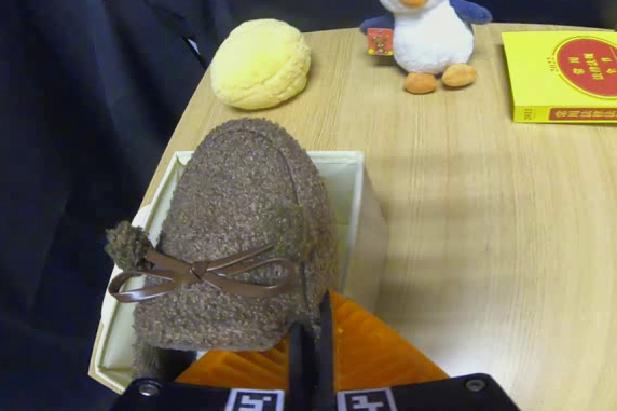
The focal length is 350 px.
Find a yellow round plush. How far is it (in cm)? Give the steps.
Location: (260, 64)
Edge pixels: (210, 65), (310, 65)
Size in the image = 310 − 210 = 100 px
True size ≈ 15.6 cm
Depth = focal length × true size ÷ size in the image = 350 × 15.6 ÷ 100 = 54.6 cm
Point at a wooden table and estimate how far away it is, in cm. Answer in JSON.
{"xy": [562, 258], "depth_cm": 31.4}
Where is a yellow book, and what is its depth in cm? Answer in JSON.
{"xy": [590, 74], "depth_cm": 37.8}
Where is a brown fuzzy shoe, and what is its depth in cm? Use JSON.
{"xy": [243, 225], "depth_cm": 13.9}
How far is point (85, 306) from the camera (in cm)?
67.4
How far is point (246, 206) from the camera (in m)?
0.146
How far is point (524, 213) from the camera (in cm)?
36.3
